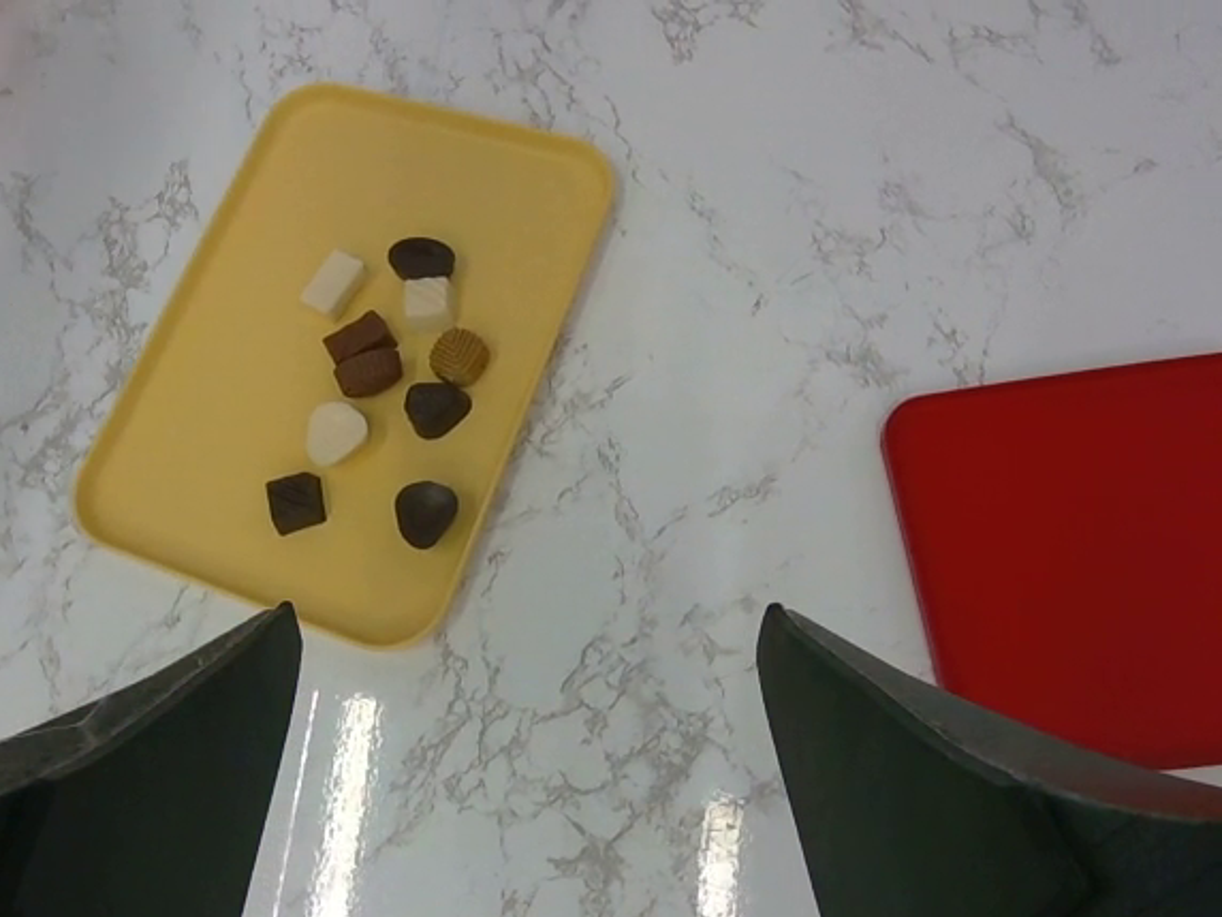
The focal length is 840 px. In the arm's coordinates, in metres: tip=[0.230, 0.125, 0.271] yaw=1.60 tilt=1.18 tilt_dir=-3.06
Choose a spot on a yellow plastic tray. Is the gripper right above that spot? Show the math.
Yellow plastic tray: at (351, 169)
Spot straight below the gripper: (602, 726)
Error right in the picture ≈ -0.138 m
Error up in the picture ≈ 0.325 m
Picture right, in the arm's axes = (cos(yaw), sin(yaw)) = (cos(1.60), sin(1.60)) = (-0.029, 1.000)
Picture up, in the arm's axes = (-sin(yaw), cos(yaw)) = (-1.000, -0.029)
Move = error right × picture right + error up × picture up = -0.138 × (-0.029, 1.000) + 0.325 × (-1.000, -0.029) = (-0.321, -0.147) m
New position = tip + move = (0.230, 0.125) + (-0.321, -0.147) = (-0.091, -0.022) m
Length of the move = √((-0.321)² + (-0.147)²) = 0.353 m
Lined up (within 0.02 m)? 0.353 ≥ 0.02, so no
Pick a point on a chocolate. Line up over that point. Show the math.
Chocolate: at (426, 503)
Spot straight below the gripper: (602, 726)
Error right in the picture ≈ -0.080 m
Error up in the picture ≈ 0.105 m
Picture right, in the arm's axes = (cos(yaw), sin(yaw)) = (cos(1.60), sin(1.60)) = (-0.029, 1.000)
Picture up, in the arm's axes = (-sin(yaw), cos(yaw)) = (-1.000, -0.029)
Move = error right × picture right + error up × picture up = -0.080 × (-0.029, 1.000) + 0.105 × (-1.000, -0.029) = (-0.103, -0.083) m
New position = tip + move = (0.230, 0.125) + (-0.103, -0.083) = (0.127, 0.042) m
Length of the move = √((-0.103)² + (-0.083)²) = 0.132 m
Already lined up (within 0.02 m)? 0.132 ≥ 0.02, so no
